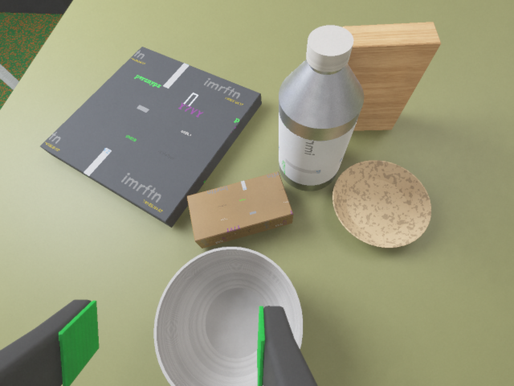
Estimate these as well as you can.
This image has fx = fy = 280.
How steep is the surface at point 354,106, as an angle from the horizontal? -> 56°
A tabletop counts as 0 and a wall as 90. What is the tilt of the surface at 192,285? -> 65°
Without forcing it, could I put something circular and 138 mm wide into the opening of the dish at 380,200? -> no
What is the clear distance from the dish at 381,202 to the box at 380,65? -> 52 mm
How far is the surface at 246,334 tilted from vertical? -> 90°
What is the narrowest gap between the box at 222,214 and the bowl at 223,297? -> 25 mm
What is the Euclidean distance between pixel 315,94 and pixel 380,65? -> 101 mm
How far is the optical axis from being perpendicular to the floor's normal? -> 65°
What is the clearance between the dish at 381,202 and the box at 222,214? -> 44 mm
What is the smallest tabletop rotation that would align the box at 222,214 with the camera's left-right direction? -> 15°
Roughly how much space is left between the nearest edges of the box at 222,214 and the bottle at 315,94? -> 8 mm
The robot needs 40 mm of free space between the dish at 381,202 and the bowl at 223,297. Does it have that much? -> yes
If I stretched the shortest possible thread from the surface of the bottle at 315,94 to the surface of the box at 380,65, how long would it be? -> 18 mm
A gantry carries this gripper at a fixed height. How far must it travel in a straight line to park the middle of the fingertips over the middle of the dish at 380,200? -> 192 mm
